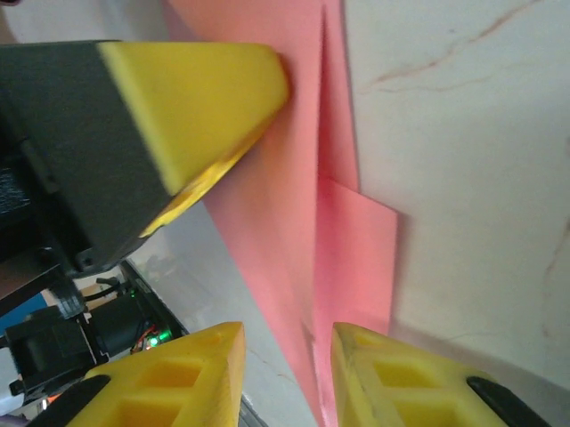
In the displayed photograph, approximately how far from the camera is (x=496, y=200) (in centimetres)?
6.4

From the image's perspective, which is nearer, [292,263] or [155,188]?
[155,188]

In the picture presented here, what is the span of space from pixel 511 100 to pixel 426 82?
1.6 centimetres

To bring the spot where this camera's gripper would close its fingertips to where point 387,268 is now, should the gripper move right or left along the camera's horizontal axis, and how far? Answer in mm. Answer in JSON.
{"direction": "right", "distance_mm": 26}

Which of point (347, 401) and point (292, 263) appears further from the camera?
point (292, 263)

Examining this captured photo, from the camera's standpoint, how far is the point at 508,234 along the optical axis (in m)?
0.065

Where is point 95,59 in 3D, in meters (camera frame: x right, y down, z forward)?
(-0.040, -0.033, 0.073)

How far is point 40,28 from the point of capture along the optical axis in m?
0.381

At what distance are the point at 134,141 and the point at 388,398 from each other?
0.236ft

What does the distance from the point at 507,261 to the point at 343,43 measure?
57 millimetres

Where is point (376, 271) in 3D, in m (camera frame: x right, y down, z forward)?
(0.026, 0.016, 0.096)

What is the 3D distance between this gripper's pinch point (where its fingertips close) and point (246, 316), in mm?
102

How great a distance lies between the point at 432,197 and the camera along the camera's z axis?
75 mm

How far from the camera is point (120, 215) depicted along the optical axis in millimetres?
86

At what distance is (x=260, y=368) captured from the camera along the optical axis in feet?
0.672

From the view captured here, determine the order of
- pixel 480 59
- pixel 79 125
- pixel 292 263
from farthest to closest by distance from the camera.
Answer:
pixel 292 263 > pixel 79 125 > pixel 480 59

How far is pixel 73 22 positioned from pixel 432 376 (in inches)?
12.64

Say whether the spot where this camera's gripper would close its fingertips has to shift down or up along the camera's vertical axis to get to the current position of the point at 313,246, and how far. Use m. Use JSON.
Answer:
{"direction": "up", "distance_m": 0.023}

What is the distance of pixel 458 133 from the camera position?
66 millimetres

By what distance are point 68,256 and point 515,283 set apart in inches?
4.53

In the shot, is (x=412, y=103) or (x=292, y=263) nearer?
(x=412, y=103)

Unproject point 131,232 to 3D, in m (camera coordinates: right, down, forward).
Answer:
(-0.038, 0.005, 0.087)

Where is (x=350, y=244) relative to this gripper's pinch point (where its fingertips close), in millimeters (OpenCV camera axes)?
(18, -25, 7)

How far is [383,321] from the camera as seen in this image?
0.101 meters

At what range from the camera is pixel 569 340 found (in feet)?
0.206

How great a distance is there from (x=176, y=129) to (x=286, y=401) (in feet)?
0.548

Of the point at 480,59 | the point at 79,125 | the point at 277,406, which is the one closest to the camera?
the point at 480,59
